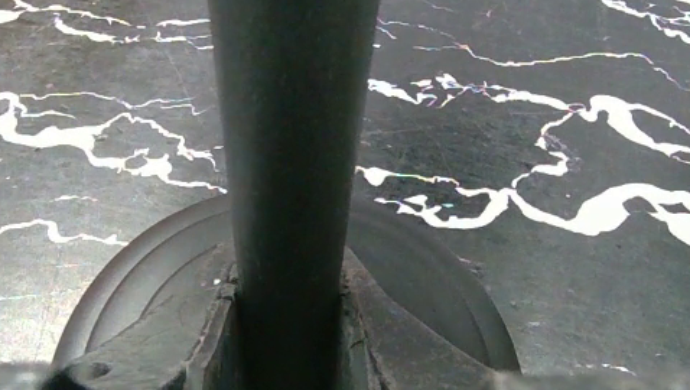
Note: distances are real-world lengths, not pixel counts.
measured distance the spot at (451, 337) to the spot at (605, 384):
0.128 meters
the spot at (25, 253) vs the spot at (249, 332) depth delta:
0.058 meters
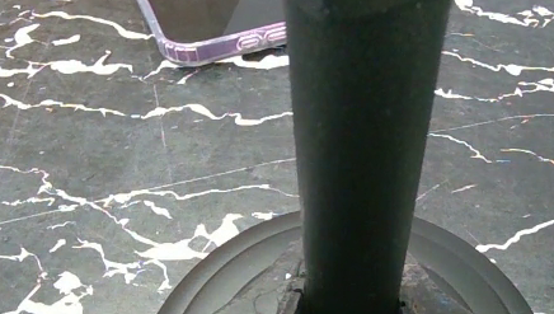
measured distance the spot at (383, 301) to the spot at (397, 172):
0.033 meters
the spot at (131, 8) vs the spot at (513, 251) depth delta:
0.111 meters
